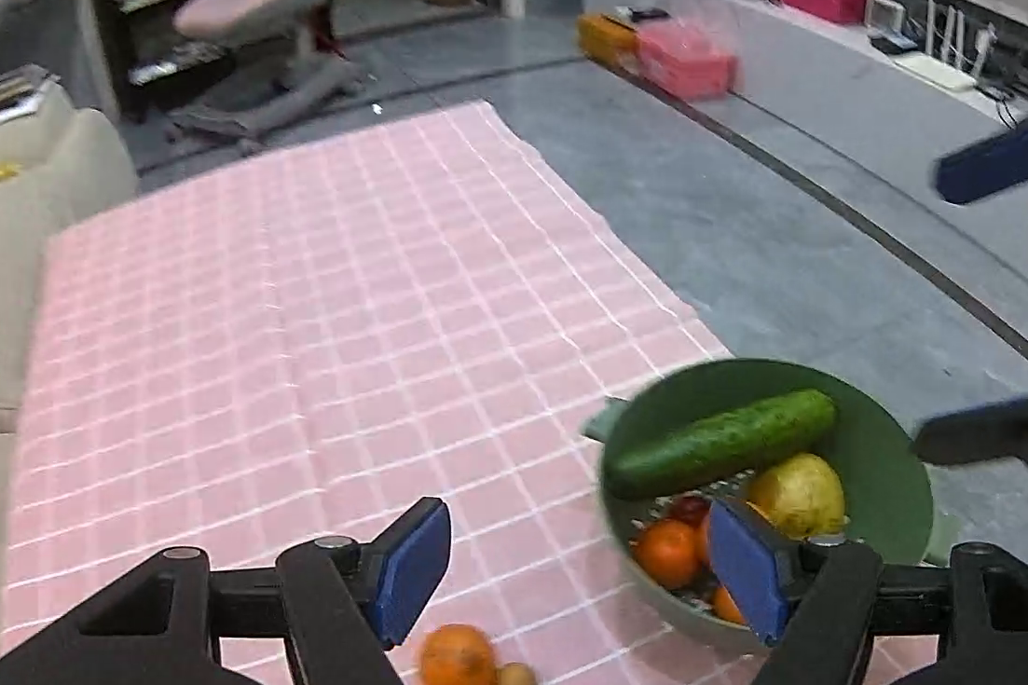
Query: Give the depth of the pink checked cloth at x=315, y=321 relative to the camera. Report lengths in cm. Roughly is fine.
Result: Somewhere near 60 centimeters.
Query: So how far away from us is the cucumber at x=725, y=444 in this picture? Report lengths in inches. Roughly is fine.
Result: The cucumber at x=725, y=444 sits about 15 inches away.
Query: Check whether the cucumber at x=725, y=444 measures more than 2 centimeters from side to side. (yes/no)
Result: Yes.
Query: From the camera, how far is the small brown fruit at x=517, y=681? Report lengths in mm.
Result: It's 346 millimeters away.
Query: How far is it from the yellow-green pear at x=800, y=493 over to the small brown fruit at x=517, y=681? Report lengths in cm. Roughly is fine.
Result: Approximately 19 centimeters.
